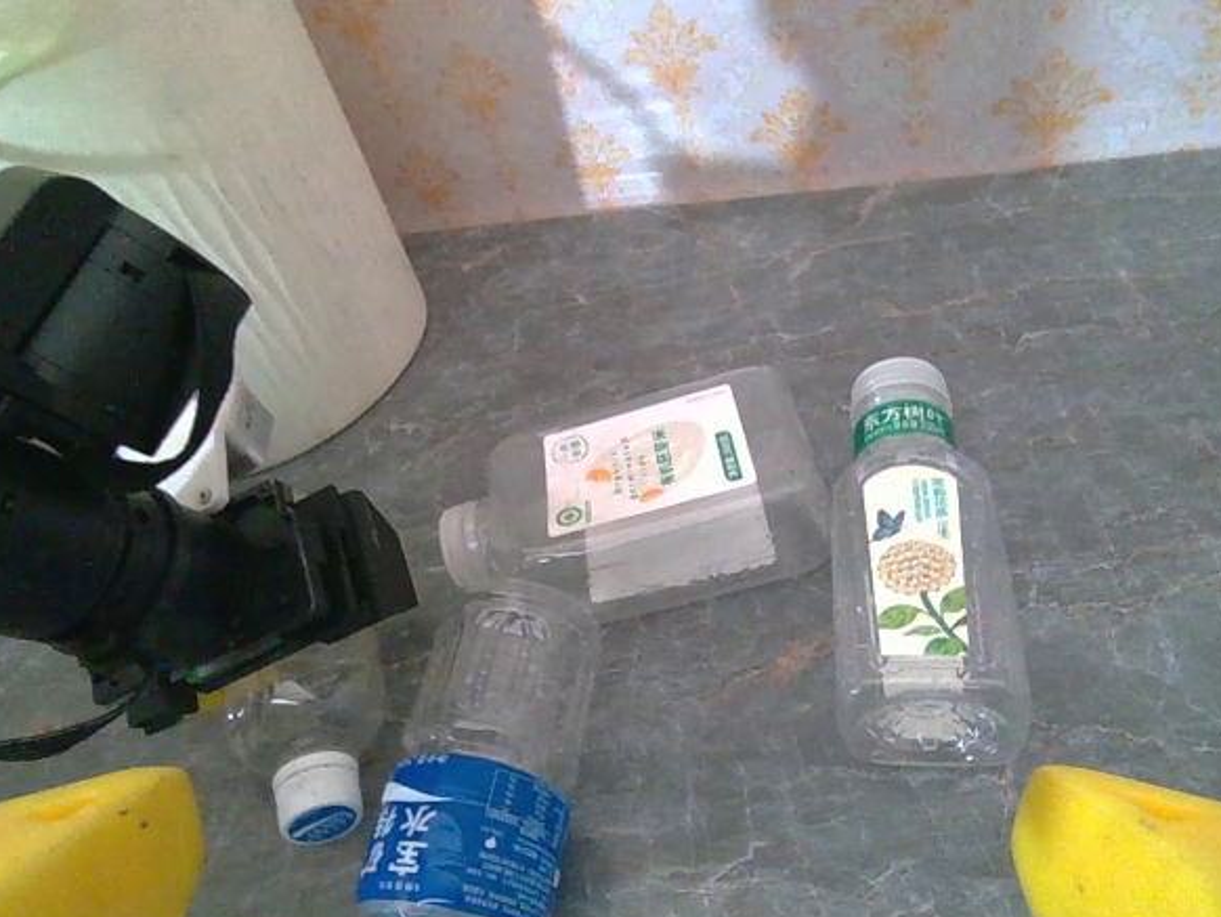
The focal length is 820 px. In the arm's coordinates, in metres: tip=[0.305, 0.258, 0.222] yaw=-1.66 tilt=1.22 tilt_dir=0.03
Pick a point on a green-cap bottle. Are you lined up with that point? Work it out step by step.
Green-cap bottle: at (922, 578)
Where the gripper would land if lowered vertically: below the image
Error right in the image ≈ 0.061 m
Error up in the image ≈ 0.123 m
Image right, in the arm's axes = (cos(yaw), sin(yaw)) = (cos(-1.66), sin(-1.66)) = (-0.089, -0.996)
Image up, in the arm's axes = (-sin(yaw), cos(yaw)) = (0.996, -0.089)
Move = error right · image right + error up · image up = 0.061 · (-0.089, -0.996) + 0.123 · (0.996, -0.089) = (0.117, -0.072) m
New position = tip + move = (0.305, 0.258) + (0.117, -0.072) = (0.422, 0.186) m
Length of the move = √(0.117² + (-0.072)²) = 0.137 m
Lined up (within 0.02 m)? 0.137 ≥ 0.02, so no
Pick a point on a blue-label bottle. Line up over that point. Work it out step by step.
Blue-label bottle: at (475, 798)
Where the gripper would land if lowered vertically: below the image
Error right in the image ≈ -0.089 m
Error up in the image ≈ 0.069 m
Image right, in the arm's axes = (cos(yaw), sin(yaw)) = (cos(-1.66), sin(-1.66)) = (-0.089, -0.996)
Image up, in the arm's axes = (-sin(yaw), cos(yaw)) = (0.996, -0.089)
Move = error right · image right + error up · image up = -0.089 · (-0.089, -0.996) + 0.069 · (0.996, -0.089) = (0.077, 0.083) m
New position = tip + move = (0.305, 0.258) + (0.077, 0.083) = (0.382, 0.341) m
Length of the move = √(0.077² + 0.083²) = 0.113 m
Lined up to begin with (within 0.02 m)? 0.113 ≥ 0.02, so no
